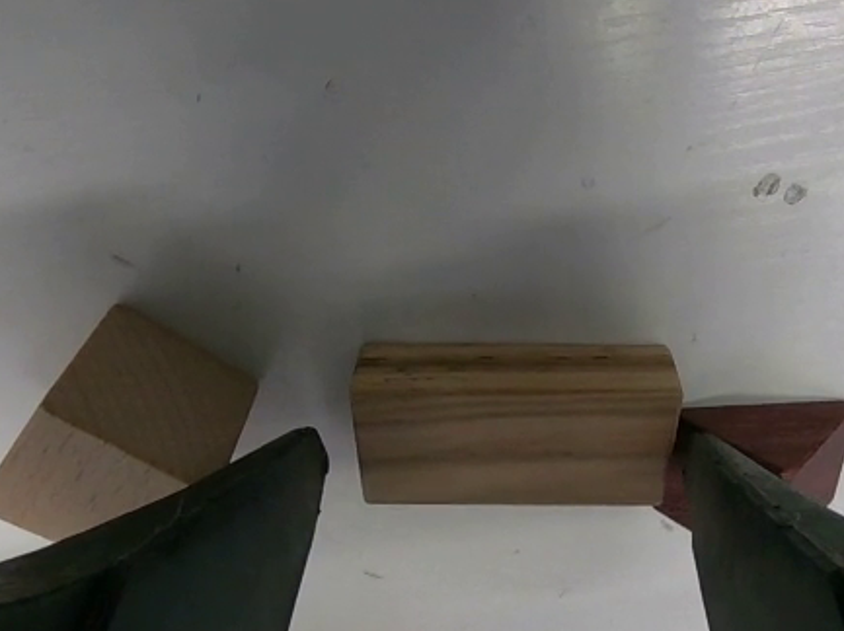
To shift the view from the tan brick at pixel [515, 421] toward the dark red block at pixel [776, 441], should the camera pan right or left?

right

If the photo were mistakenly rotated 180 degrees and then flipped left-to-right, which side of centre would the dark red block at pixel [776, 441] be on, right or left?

right

